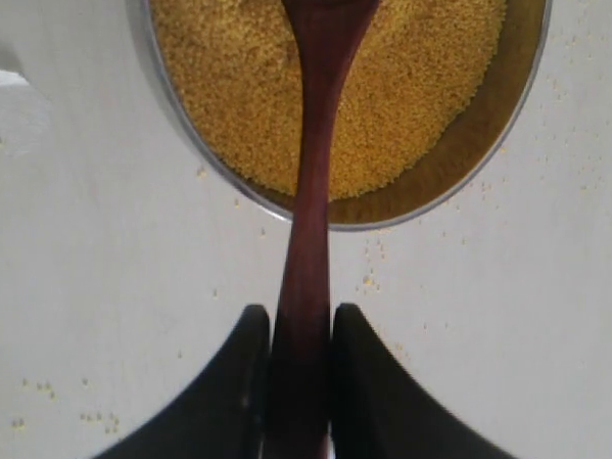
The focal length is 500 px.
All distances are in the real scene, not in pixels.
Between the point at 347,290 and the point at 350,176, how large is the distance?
8.9 centimetres

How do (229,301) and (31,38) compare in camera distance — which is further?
(229,301)

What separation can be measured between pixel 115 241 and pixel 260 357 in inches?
4.58

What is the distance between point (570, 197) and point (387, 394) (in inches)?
11.31

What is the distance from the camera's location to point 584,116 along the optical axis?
30.5 centimetres

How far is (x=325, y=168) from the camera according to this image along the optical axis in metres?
0.110

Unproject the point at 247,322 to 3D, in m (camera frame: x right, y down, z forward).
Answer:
(-0.012, 0.019, 0.105)

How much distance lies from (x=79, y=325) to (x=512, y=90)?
18.1 centimetres

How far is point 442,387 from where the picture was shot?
308 millimetres

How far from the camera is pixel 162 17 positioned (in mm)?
129

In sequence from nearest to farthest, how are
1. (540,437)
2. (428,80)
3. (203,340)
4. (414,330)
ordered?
(428,80) → (203,340) → (414,330) → (540,437)

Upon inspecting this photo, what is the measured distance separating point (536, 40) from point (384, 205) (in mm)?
80

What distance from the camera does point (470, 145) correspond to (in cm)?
18.4

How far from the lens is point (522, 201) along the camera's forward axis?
298 millimetres

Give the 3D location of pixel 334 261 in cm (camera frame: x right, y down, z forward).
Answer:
(1.4, 1.5, 24.1)

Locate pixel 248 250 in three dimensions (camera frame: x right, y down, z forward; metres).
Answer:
(-0.025, 0.009, 0.217)

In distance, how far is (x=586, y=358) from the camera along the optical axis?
0.383 m

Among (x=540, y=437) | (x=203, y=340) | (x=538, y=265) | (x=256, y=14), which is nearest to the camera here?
(x=256, y=14)

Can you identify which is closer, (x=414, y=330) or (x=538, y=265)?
(x=414, y=330)

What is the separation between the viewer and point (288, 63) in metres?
0.154

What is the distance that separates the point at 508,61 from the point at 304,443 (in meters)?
0.153

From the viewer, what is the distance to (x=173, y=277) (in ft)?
0.667
